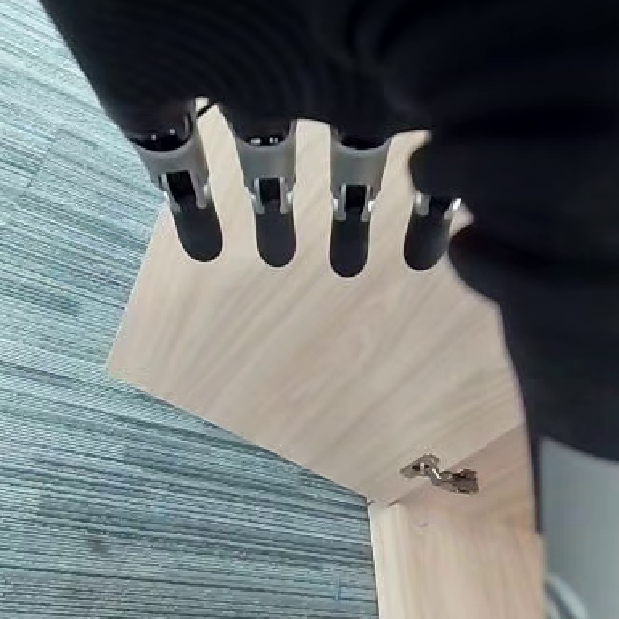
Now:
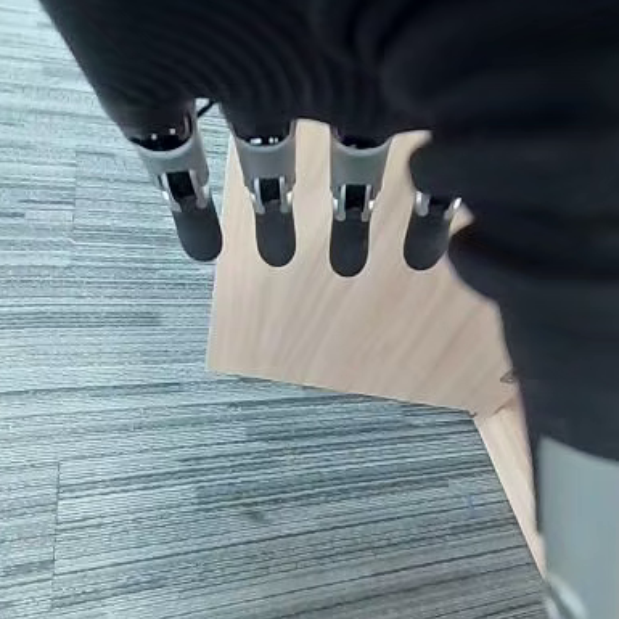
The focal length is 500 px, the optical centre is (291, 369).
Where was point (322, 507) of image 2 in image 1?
[177, 556]
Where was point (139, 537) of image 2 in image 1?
out of view
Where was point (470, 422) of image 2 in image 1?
[363, 509]
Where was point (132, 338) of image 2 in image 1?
[39, 319]
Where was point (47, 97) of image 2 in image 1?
[52, 72]
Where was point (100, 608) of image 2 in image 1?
out of view
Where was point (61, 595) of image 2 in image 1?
out of view
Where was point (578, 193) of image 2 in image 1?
on the gripper
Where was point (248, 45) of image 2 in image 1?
on the gripper
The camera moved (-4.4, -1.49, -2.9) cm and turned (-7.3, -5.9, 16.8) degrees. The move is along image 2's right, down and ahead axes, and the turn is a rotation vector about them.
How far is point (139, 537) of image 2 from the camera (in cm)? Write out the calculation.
Same point in image 1: out of view, so can't triangulate
Estimated depth ≈ 47.5 cm
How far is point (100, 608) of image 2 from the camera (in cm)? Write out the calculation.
Same point in image 1: out of view, so can't triangulate
Estimated depth ≈ 43.2 cm
